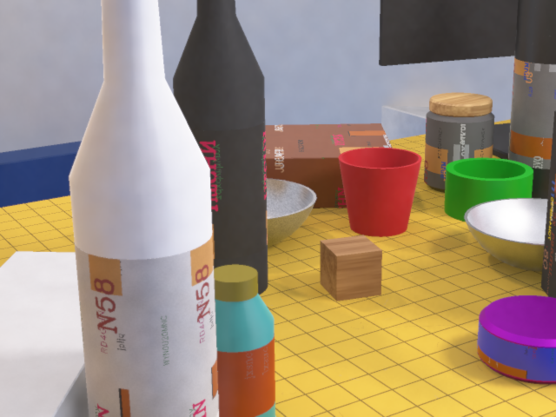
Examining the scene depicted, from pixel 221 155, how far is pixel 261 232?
0.271 ft

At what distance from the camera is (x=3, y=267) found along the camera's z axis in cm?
73.0

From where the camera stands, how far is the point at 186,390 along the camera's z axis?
1.731 feet

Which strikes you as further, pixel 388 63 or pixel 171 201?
pixel 388 63

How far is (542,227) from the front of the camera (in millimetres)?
942

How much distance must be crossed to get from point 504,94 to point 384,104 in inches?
15.02

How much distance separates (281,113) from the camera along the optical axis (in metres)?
3.205

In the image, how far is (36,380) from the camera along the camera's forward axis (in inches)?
21.88

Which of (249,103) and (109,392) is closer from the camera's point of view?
(109,392)

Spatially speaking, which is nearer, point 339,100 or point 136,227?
point 136,227

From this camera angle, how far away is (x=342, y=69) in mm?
3113

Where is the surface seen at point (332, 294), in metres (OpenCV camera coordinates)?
(0.047, 0.074, 0.823)

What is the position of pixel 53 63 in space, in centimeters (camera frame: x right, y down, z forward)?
(-78.3, -50.4, 333.3)

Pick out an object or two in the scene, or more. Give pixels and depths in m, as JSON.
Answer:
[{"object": "bottle", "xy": [243, 345], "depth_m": 0.587}, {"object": "cup", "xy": [379, 188], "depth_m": 0.941}]

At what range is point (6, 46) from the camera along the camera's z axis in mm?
3352

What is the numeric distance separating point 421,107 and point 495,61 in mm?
271

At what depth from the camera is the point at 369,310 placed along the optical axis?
2.607 feet

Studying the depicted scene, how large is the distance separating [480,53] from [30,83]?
7.954 ft
